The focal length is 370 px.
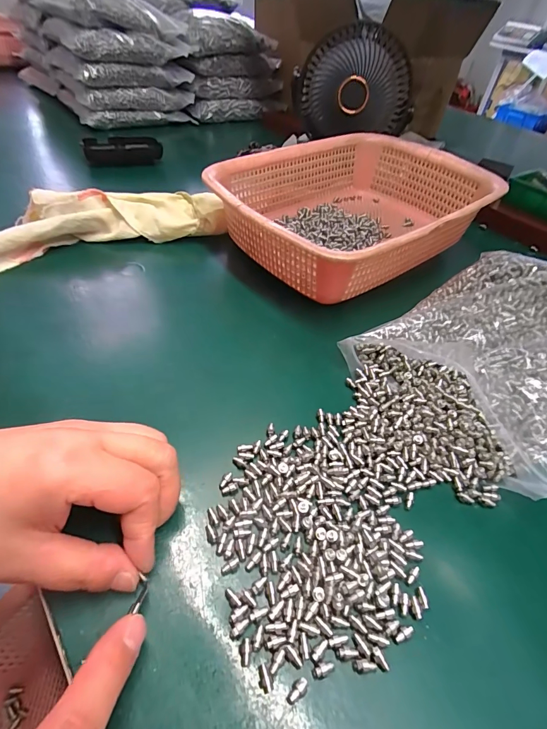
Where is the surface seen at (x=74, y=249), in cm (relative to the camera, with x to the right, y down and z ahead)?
(-21.1, -12.2, 39.7)

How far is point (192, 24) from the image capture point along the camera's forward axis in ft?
2.181

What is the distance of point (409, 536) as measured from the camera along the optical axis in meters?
0.213

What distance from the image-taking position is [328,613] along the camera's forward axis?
182 mm

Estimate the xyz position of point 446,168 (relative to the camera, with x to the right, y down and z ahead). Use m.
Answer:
(0.213, -0.241, 0.461)

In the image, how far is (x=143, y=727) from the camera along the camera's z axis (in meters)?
0.152

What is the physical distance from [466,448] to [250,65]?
2.817 ft

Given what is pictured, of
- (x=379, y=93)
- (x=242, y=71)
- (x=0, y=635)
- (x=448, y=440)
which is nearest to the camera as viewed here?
(x=448, y=440)

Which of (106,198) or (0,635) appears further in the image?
(106,198)

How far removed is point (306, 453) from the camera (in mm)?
242

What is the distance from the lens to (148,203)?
41.4 cm

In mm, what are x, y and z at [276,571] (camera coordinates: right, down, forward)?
(1, 107, 194)

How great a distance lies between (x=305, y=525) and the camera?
0.690ft

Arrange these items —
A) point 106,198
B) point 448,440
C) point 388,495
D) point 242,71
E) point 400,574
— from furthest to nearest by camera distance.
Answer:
1. point 242,71
2. point 106,198
3. point 448,440
4. point 388,495
5. point 400,574

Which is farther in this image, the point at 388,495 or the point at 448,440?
the point at 448,440

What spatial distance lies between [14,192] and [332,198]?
3.668ft

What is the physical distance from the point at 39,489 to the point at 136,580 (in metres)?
0.064

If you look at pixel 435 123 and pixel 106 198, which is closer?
pixel 106 198

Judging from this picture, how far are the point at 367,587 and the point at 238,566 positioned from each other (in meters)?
0.067

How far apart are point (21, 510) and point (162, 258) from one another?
1.024 ft

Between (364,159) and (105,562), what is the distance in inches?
21.84

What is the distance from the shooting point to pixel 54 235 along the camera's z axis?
0.376m

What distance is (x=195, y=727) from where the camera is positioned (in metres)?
0.154
